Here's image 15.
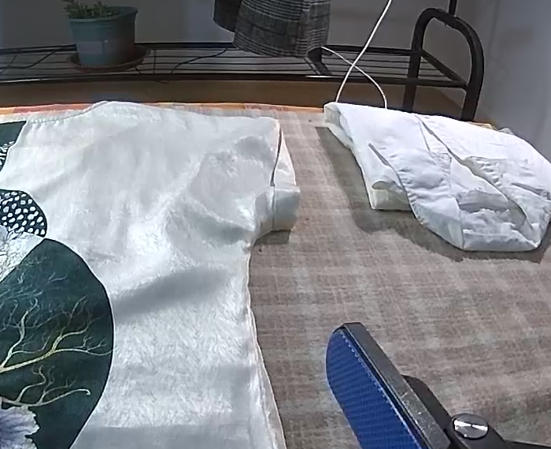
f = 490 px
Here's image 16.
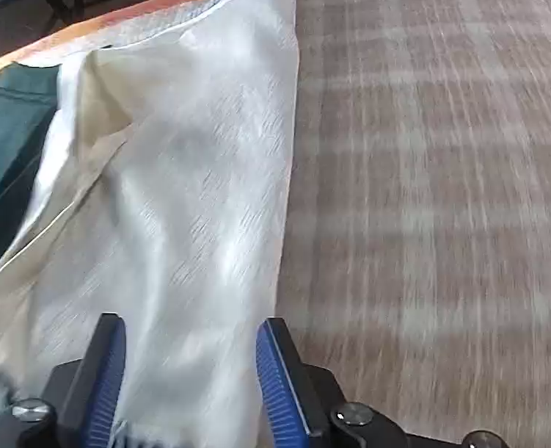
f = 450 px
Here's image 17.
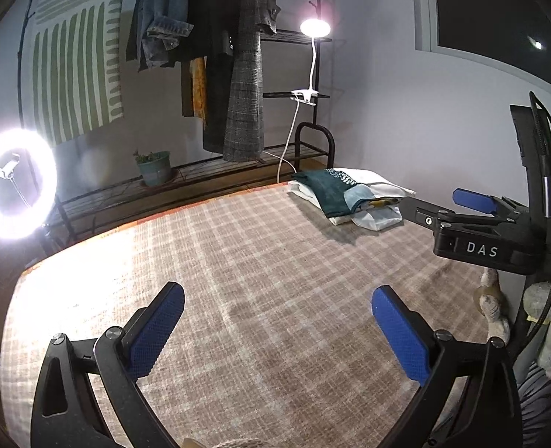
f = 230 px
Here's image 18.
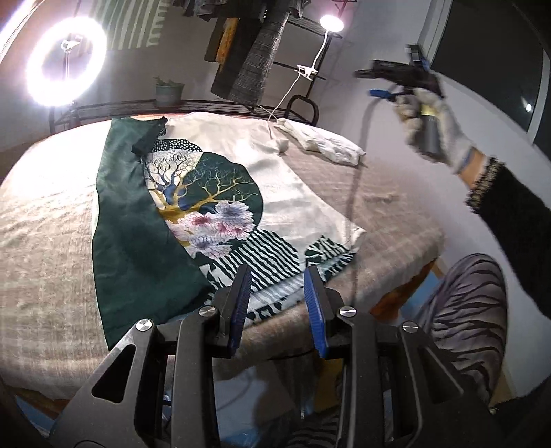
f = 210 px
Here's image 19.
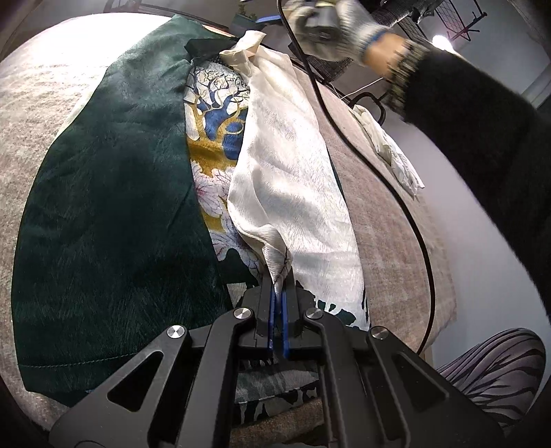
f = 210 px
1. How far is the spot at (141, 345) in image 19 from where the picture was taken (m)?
0.067 meters, roughly.
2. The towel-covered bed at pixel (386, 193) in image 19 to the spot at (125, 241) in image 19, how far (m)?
That's roughly 0.368 meters.
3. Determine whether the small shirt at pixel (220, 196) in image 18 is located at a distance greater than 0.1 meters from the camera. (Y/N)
Y
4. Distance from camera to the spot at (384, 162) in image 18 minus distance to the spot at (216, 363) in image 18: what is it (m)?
1.105 meters.
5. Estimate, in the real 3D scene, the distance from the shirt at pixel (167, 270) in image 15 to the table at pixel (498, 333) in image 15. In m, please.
Roughly 0.258 meters.
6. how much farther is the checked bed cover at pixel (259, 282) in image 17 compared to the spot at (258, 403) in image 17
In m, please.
Roughly 0.153 meters.
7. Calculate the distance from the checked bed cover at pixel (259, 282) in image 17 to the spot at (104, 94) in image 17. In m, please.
Close to 0.874 meters.
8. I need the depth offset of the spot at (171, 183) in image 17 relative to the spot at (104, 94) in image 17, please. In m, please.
About 0.302 meters further away.
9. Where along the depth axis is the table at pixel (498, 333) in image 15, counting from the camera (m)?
It's 0.340 meters away.
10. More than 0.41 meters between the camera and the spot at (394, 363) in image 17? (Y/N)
N
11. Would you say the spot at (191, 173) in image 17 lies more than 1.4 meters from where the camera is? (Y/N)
N
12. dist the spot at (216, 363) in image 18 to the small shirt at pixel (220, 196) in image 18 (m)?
It comes to 0.234 meters.
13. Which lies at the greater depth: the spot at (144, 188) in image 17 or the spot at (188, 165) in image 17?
The spot at (188, 165) in image 17 is the farther one.
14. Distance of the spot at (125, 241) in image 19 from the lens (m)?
About 0.083 meters from the camera.
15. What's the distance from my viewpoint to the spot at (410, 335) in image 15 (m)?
Depth: 0.332 meters.
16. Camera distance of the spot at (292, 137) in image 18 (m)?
Depth: 0.639 meters.
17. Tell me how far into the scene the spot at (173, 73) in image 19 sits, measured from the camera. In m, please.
About 0.158 meters.
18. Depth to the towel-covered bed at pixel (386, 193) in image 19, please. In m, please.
About 0.334 meters.
